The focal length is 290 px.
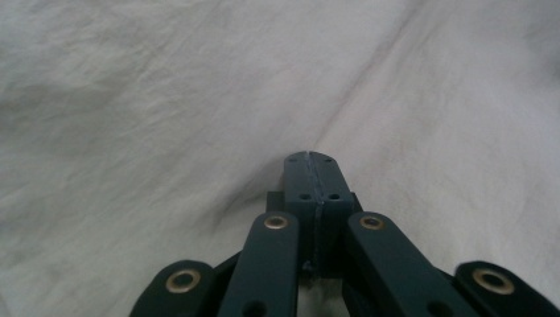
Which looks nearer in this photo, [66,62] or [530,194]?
[66,62]

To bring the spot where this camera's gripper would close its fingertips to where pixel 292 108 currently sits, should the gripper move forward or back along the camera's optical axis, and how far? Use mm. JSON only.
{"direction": "forward", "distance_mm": 30}

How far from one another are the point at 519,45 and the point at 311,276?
0.27 m

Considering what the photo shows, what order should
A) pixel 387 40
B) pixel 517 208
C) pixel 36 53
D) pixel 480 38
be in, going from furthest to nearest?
1. pixel 480 38
2. pixel 387 40
3. pixel 517 208
4. pixel 36 53

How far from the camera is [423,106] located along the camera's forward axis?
170 millimetres

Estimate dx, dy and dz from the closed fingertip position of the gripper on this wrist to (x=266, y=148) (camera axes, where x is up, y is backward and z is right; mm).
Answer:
(11, -13, -16)

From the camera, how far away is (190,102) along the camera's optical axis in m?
0.13

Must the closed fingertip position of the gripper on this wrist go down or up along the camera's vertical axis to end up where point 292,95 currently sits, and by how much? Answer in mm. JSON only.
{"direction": "up", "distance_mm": 38}

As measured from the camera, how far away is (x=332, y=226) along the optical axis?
0.08 metres

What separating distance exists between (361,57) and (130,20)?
123mm

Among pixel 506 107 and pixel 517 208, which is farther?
pixel 506 107

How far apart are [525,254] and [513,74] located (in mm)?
144

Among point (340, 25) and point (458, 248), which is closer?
point (458, 248)

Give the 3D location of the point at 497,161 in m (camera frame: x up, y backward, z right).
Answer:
(-0.002, -0.165, 0.128)

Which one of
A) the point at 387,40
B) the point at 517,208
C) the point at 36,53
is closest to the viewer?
the point at 36,53

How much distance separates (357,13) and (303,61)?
2.22 inches

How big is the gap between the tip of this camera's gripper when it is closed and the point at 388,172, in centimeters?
5.4

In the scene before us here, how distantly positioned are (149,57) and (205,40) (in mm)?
28

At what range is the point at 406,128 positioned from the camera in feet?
0.52

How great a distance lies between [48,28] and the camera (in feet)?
0.39

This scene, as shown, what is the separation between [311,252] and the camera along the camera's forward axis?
3.22 inches

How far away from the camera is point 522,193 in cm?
15.9

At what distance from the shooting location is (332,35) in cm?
16.6

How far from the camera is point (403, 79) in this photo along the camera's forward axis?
176 mm

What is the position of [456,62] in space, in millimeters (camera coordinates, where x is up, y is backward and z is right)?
(67, -198, 124)

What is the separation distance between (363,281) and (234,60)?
116mm

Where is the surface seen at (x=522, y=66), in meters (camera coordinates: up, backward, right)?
(0.071, -0.220, 0.189)
